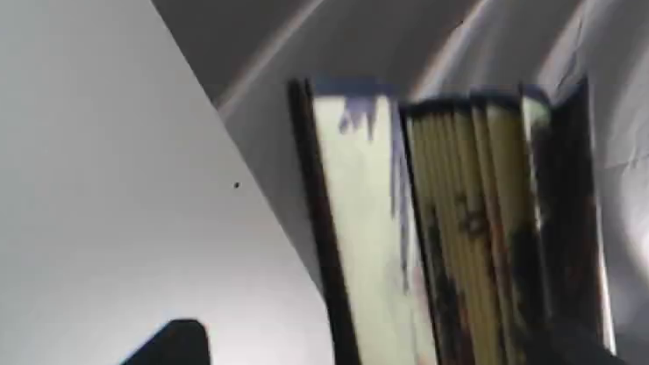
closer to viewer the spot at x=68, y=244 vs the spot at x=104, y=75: spot at x=68, y=244
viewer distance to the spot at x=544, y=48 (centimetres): 158.9
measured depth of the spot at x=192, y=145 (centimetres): 47.7
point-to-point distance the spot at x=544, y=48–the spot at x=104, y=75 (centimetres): 134.6
